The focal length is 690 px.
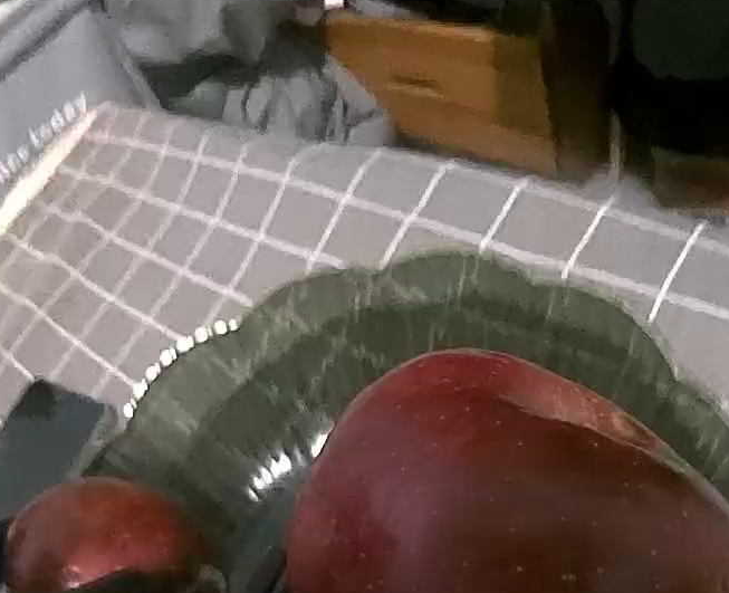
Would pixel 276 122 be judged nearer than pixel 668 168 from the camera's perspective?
No

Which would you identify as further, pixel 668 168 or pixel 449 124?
pixel 449 124

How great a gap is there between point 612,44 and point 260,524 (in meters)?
0.66

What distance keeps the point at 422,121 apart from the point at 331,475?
820 mm

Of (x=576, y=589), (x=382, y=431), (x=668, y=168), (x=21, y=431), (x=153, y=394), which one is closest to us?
(x=576, y=589)

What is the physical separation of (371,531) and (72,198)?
1.423 feet

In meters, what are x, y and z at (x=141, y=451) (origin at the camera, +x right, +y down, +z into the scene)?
(-0.090, 0.057, 0.257)

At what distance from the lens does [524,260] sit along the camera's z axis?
10.91 inches

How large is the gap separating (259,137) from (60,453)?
199 mm

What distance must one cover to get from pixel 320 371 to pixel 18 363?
0.683 feet

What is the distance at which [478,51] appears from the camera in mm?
718

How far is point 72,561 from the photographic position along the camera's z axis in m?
0.16

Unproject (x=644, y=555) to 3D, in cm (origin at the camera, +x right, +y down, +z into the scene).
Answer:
(3.2, 3.0, 7.1)

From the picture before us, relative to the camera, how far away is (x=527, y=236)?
28.3 cm

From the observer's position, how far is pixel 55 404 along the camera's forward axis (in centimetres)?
33.9

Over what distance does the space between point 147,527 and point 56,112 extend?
0.43 m

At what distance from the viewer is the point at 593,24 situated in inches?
26.76

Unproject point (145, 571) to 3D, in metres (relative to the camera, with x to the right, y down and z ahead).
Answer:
(-0.059, 0.068, 0.163)

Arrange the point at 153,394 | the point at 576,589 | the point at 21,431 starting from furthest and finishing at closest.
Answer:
the point at 21,431, the point at 153,394, the point at 576,589

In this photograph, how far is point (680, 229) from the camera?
0.26 m

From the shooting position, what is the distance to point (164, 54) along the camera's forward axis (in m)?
0.71

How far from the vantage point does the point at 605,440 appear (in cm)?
8.4
